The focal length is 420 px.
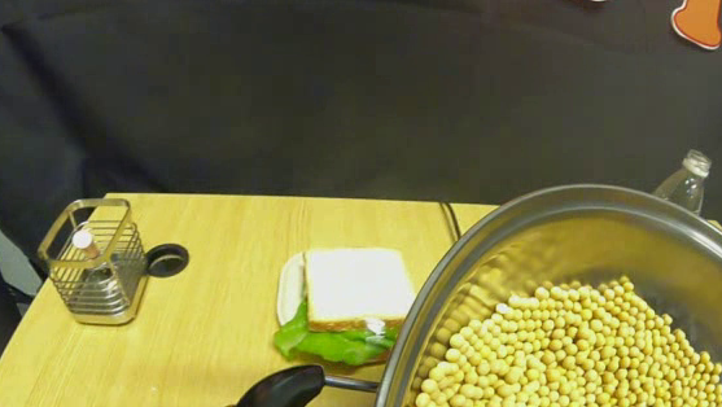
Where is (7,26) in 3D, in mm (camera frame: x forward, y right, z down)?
(369, -492, -313)

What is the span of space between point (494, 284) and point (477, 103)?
1.343 ft

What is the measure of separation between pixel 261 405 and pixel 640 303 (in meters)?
0.22

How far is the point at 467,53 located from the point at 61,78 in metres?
0.59

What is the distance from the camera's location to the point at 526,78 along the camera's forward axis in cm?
47.8

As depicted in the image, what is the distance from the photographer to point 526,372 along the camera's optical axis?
17.0 centimetres

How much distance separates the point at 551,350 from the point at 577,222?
0.07 meters

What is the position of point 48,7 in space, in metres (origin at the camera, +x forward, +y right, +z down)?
(0.407, -0.443, -0.350)

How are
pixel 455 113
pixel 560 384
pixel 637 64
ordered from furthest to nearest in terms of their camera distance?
pixel 455 113
pixel 637 64
pixel 560 384

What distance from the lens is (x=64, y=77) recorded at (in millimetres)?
480

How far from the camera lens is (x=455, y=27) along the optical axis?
451 millimetres

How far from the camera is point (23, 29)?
0.39m

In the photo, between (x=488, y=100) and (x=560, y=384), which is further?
(x=488, y=100)

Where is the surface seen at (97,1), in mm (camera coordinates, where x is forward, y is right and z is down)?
(421, -352, -335)

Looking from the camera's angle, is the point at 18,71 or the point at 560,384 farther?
the point at 18,71

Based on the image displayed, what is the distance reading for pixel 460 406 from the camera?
0.15m

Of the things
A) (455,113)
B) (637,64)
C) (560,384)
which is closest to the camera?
(560,384)

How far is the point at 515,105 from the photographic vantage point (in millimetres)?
519

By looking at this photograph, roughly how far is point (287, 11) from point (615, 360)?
1.738ft

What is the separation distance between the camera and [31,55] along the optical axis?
16.74 inches

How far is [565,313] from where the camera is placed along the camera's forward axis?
19.7 centimetres

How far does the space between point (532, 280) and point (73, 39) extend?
25.79 inches

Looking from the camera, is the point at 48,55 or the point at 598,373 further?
the point at 48,55
